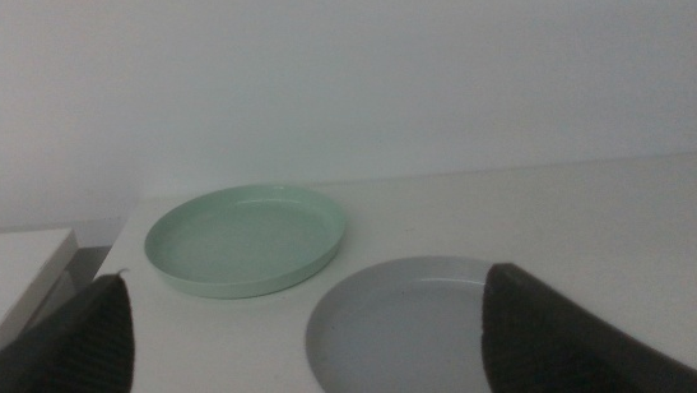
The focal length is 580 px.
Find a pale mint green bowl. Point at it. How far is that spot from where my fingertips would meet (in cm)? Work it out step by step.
Where the fingertips would meet: pixel (313, 305), depth ≈ 11.9 cm
Pale mint green bowl: pixel (242, 241), depth ≈ 55.6 cm
Forward = object depth − fingertip depth = 55.6 − 11.9 = 43.7 cm
Right of the fingertips ≈ -5.5 cm
Down from the fingertips ≈ 4.4 cm
Distance = √(forward² + right² + down²) = √(43.7² + (-5.5)² + 4.4²) = 44.3 cm
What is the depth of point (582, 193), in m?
0.567
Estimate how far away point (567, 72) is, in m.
0.605
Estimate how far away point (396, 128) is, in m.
0.636
